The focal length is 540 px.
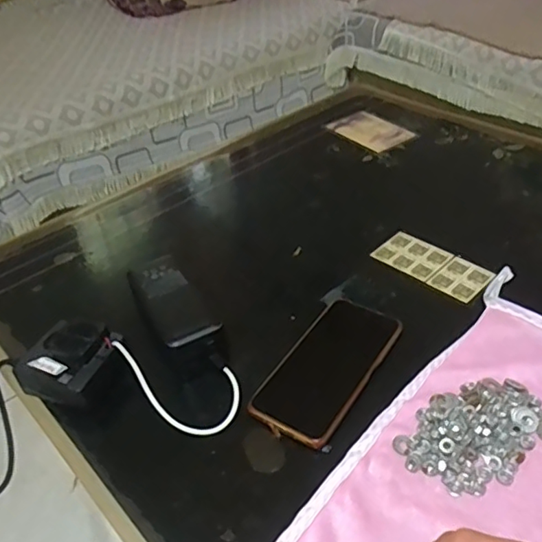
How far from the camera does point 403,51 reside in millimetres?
1417

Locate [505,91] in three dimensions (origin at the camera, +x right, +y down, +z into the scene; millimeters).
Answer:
(539, -413, 1251)

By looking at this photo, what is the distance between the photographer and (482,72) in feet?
4.172

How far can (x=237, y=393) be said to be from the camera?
1.571ft

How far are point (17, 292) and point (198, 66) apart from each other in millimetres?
938

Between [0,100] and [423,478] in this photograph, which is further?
[0,100]

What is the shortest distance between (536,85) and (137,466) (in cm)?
116.8

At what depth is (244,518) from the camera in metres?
0.401

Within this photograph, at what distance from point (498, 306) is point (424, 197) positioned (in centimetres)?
22.6

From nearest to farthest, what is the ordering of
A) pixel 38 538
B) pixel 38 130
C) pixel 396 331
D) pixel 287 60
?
pixel 396 331 < pixel 38 538 < pixel 38 130 < pixel 287 60

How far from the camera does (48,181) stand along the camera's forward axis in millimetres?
1198

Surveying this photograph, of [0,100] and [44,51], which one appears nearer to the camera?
[0,100]

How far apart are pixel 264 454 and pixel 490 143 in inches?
23.48

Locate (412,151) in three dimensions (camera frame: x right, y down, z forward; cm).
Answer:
(21.1, -17.8, 81.2)

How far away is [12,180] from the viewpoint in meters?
1.125

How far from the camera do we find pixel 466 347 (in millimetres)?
498

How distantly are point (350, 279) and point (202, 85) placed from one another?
948 mm

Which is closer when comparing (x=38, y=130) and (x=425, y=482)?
(x=425, y=482)

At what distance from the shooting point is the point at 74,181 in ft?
4.082

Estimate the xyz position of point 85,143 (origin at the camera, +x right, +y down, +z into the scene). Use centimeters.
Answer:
(-40.9, -28.0, 122.0)

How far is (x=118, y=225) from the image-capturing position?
0.701 metres

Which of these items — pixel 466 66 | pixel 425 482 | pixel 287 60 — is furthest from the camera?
pixel 287 60

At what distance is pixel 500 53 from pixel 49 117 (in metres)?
0.999
